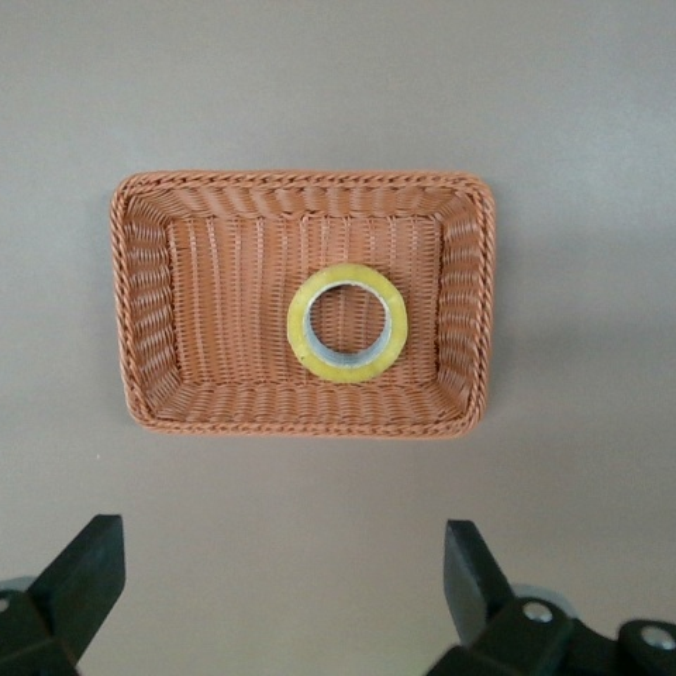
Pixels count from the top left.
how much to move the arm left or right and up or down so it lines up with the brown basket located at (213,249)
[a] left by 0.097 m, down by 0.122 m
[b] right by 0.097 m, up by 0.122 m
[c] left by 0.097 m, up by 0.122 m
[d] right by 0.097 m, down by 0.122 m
[c] left by 0.097 m, up by 0.122 m
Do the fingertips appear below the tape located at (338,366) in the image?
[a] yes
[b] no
[a] yes
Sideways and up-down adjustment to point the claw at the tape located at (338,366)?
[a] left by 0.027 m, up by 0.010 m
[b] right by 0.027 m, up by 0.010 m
[b] right by 0.027 m, up by 0.010 m
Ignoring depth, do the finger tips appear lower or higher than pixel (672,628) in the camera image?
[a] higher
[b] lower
[a] higher
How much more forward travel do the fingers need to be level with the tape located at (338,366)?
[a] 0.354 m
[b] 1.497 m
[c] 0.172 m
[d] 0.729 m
[a] 0.354 m
